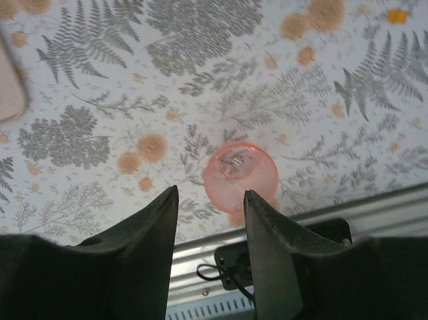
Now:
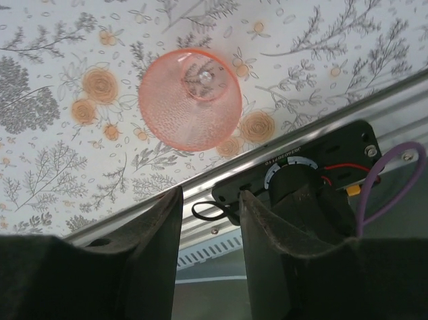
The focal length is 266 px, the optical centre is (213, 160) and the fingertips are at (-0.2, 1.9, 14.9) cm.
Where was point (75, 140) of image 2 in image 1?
[111, 183]
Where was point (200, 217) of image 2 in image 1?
[200, 275]
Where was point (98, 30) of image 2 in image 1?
[168, 109]
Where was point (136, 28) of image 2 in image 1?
[196, 115]
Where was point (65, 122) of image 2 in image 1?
[109, 167]
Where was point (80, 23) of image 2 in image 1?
[156, 101]
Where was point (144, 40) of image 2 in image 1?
[199, 124]
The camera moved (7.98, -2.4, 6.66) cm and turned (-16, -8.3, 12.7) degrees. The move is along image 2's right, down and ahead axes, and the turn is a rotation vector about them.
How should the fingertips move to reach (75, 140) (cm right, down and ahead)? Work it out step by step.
In image 1: (111, 183)
Lens distortion: small
Without the rotation = (111, 183) rotated by (16, 8.3, -12.7) degrees = (152, 126)
Parallax in x = 152 - 75 = 77 px
Pixels from centre = 152 - 213 = -61 px
Depth = (focal length · move right - pixels from centre · move ahead) / parallax = (266 · 7.98 - (-61) · 6.66) / 77 = (2122.68 - (-406.26)) / 77 = 2528.94 / 77 = 32.8 cm
Right of the camera = (x - centre x) · depth / focal length = (75 - 213) · 32.8 / 266 = -17.0 cm
Down from the camera = (y - centre y) · depth / focal length = (140 - 160) · 32.8 / 266 = -2.5 cm
Offset = (right, down, depth) - fingertips = (-17.0, -2.5, 32.8) - (-0.2, 1.9, 14.9) = (-16.8, -4.4, 17.9) cm
Between the fingers? no
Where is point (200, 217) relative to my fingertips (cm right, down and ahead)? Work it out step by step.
In image 1: (200, 275)
Lens distortion: small
Without the rotation = (200, 275) rotated by (16, 8.3, -12.7) degrees = (254, 191)
Parallax in x = 254 - 200 = 54 px
Pixels from centre = 254 - 213 = 41 px
Depth = (focal length · move right - pixels from centre · move ahead) / parallax = (266 · 7.98 - 41 · 6.66) / 54 = (2122.68 - 273.06) / 54 = 1849.62 / 54 = 34.3 cm
Right of the camera = (x - centre x) · depth / focal length = (200 - 213) · 34.3 / 266 = -1.7 cm
Down from the camera = (y - centre y) · depth / focal length = (217 - 160) · 34.3 / 266 = 7.3 cm
Offset = (right, down, depth) - fingertips = (-1.7, 7.3, 34.3) - (-0.2, 1.9, 14.9) = (-1.5, 5.4, 19.4) cm
Between the fingers? no
